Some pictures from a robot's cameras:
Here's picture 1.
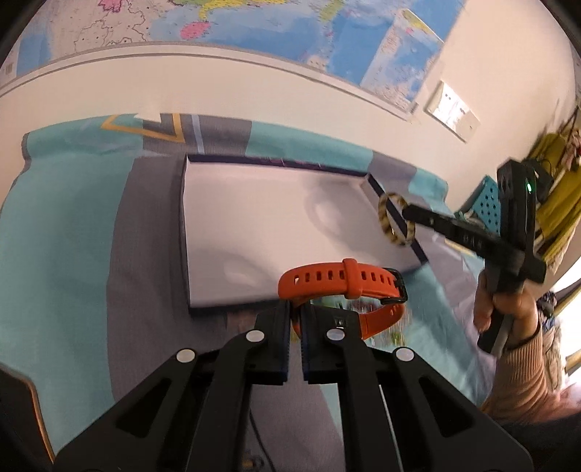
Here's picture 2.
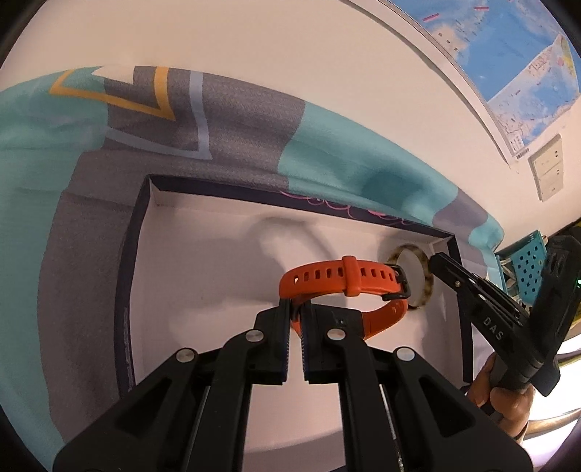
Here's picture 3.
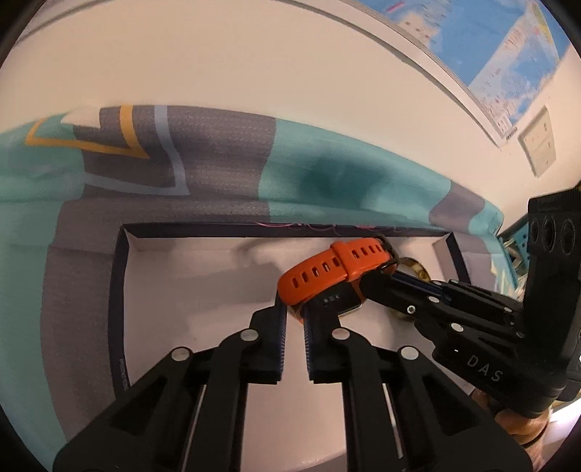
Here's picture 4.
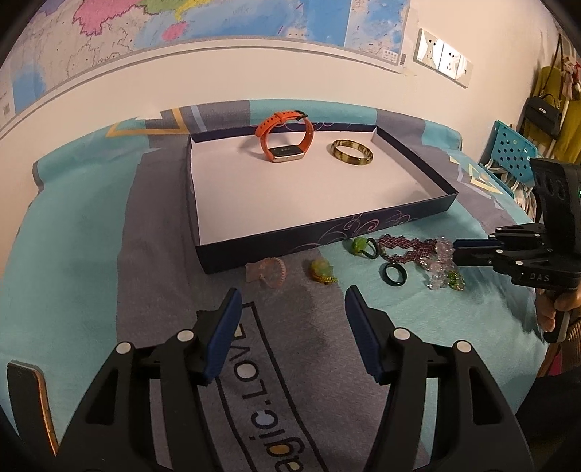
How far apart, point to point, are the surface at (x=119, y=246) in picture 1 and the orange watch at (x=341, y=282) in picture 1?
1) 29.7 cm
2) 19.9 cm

2) 19.9 cm

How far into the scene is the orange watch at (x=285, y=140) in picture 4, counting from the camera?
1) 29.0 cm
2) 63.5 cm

1) 29.0 cm

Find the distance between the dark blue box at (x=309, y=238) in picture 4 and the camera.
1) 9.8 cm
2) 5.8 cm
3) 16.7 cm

3) 16.7 cm

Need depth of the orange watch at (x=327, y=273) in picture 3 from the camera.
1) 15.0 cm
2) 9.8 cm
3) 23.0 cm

2) 9.8 cm

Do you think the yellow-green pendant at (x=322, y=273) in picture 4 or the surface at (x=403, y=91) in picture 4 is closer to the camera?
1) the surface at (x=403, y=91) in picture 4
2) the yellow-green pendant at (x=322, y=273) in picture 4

2) the yellow-green pendant at (x=322, y=273) in picture 4

